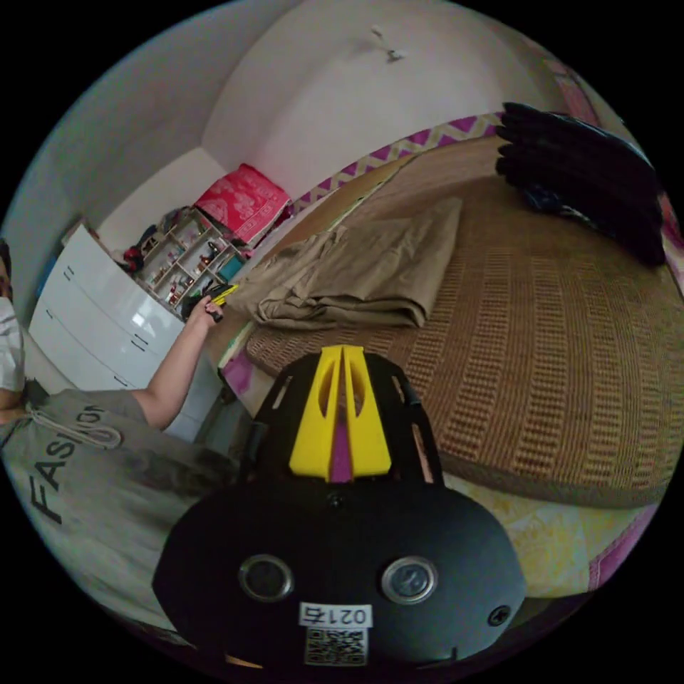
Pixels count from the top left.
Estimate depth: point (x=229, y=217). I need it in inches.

approx. 88.5 inches

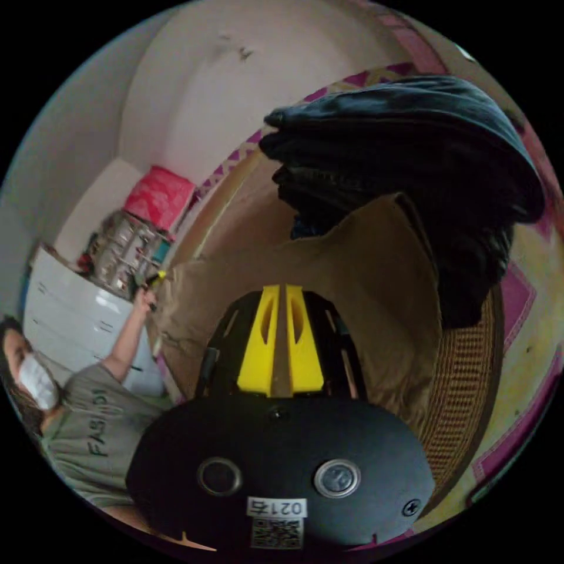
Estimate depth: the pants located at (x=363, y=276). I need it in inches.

approx. 8.8 inches

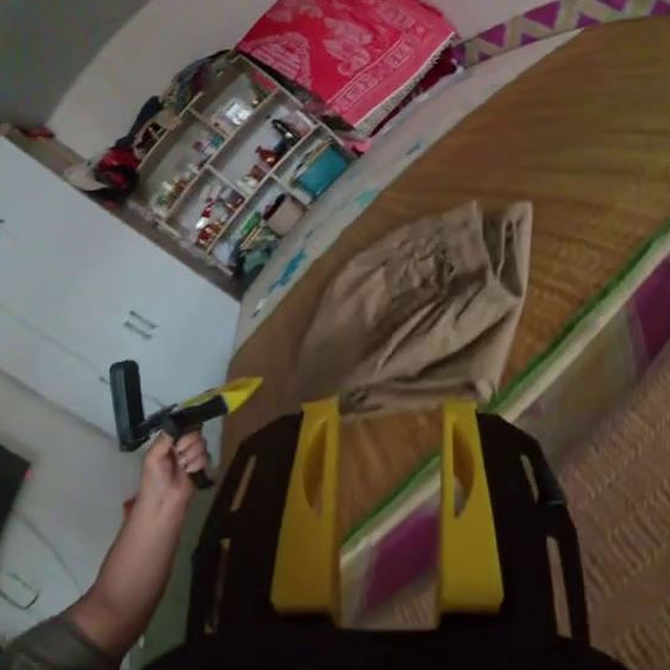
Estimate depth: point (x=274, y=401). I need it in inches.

approx. 30.5 inches

